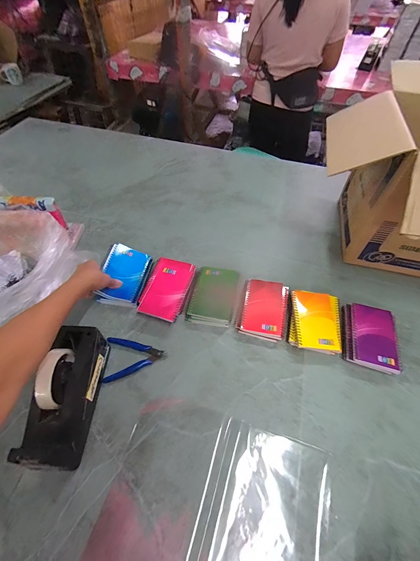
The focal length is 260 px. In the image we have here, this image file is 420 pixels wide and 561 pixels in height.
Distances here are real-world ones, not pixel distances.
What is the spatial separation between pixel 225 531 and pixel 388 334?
0.448 metres

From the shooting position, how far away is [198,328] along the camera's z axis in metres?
0.559

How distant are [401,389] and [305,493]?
262 mm

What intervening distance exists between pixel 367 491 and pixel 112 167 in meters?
1.084

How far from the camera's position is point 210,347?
0.533 m

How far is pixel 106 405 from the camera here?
1.536 feet

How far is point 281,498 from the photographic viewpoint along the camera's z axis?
0.396 metres

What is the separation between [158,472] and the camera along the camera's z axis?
1.362 feet

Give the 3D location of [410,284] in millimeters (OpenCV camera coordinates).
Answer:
(505, 9, 659)

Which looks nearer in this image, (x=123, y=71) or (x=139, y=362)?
(x=139, y=362)

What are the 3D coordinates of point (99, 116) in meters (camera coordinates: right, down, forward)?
(-0.946, -1.393, 2.233)

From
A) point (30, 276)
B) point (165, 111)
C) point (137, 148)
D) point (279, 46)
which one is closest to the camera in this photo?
point (30, 276)

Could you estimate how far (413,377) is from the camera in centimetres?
50.6

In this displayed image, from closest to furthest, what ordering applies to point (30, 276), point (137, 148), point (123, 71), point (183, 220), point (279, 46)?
point (30, 276), point (183, 220), point (137, 148), point (279, 46), point (123, 71)

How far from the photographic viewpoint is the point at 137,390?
0.484 meters

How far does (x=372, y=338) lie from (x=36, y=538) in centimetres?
63.9

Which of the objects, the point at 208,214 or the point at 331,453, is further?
the point at 208,214

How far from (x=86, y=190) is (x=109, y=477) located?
79.4 cm

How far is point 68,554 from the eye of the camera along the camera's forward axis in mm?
364

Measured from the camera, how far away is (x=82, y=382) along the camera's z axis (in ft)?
1.384

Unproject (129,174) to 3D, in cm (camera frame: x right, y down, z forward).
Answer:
(-28.0, -36.6, 90.9)

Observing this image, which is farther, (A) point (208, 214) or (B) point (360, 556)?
(A) point (208, 214)

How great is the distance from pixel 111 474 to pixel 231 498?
0.623 feet
